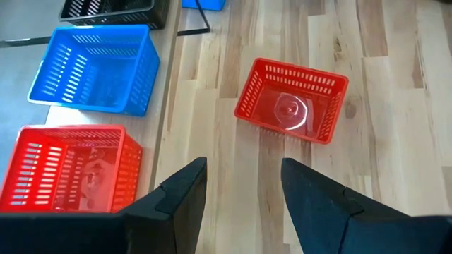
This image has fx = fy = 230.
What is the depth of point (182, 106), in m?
0.476
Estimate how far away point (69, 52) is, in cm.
33.3
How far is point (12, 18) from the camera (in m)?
2.103
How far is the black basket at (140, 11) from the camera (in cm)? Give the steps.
Physical size ≈ 15.9 cm
Edge pixels: (60, 14), (167, 14)
Apparent size = 167 - 60 = 107 px
Depth = focal length × physical size / apparent size = 230 × 15.9 / 107 = 34.2 cm
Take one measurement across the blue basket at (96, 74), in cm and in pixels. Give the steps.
Physical size ≈ 15.3 cm
Edge pixels: (43, 59), (156, 72)
Apparent size = √((156 - 43)² + (72 - 59)²) = 114 px
